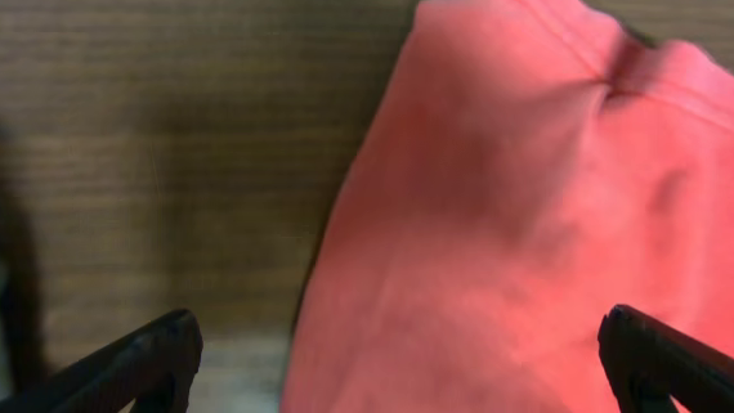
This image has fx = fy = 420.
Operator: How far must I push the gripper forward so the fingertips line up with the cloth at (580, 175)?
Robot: Approximately 7.8 centimeters.
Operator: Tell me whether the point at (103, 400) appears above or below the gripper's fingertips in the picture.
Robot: Below.
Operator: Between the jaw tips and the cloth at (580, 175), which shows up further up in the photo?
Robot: The cloth at (580, 175).
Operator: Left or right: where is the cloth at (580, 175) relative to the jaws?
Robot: Right.
